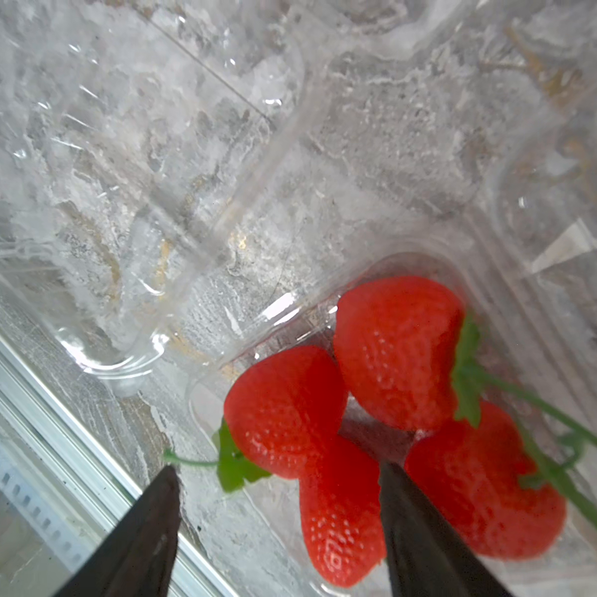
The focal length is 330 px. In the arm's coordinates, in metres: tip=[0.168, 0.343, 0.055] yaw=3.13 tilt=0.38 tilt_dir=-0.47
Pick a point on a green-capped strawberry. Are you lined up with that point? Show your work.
Green-capped strawberry: pixel (466, 465)
Going straight down, the gripper lands at: (297, 457)
Gap right in the picture ≈ 0.048 m
Gap up in the picture ≈ 0.006 m, after correcting for the viewing angle (in raw pixels, the point is below the landing spot)
Picture right, in the arm's axes = (cos(yaw), sin(yaw)) = (cos(3.13), sin(3.13)) = (-1.000, 0.012)
Picture up, in the arm's axes = (-sin(yaw), cos(yaw)) = (-0.012, -1.000)
Move = gap right * picture right + gap up * picture up = 0.048 * (-1.000, 0.012) + 0.006 * (-0.012, -1.000) = (-0.048, -0.005) m
Goal = tip + move = (0.168, 0.343) + (-0.048, -0.005) = (0.120, 0.338) m
Length of the move = sqrt((-0.048)^2 + (-0.005)^2) = 0.048 m
Lined up (within 0.02 m)? 0.048 >= 0.02, so no
